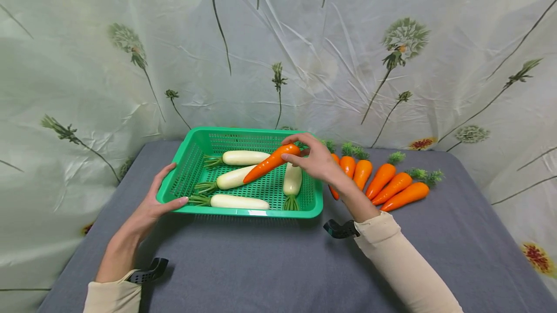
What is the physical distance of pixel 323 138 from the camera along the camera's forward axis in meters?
0.656

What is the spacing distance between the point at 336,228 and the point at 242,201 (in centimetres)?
22.5

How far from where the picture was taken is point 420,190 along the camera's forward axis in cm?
52.4

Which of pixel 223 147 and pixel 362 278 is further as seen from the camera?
pixel 223 147

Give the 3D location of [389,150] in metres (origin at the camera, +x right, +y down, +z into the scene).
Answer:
(0.361, -0.024, 0.683)

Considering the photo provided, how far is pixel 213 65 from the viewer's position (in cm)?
50.2

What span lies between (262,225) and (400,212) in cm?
35.7

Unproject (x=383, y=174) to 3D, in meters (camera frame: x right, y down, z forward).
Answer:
(0.283, 0.056, 0.567)

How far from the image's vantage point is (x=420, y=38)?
1.336 feet

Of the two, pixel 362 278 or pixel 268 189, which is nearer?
pixel 362 278

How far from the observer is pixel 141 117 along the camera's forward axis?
612 mm

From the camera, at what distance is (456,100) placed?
1.658ft

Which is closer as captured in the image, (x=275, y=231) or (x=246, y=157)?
(x=275, y=231)

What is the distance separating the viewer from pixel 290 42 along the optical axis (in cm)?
45.1

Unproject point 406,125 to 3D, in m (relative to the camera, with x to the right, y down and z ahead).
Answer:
(0.363, -0.101, 0.589)

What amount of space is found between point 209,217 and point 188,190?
92mm

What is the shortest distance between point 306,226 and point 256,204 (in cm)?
13.7

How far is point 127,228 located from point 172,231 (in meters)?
0.120

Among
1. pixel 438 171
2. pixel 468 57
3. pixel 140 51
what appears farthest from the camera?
pixel 438 171

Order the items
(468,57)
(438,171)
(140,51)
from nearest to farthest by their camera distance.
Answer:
1. (468,57)
2. (140,51)
3. (438,171)

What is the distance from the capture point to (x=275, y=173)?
588 mm

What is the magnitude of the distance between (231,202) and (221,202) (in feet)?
0.081

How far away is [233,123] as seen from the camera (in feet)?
2.183
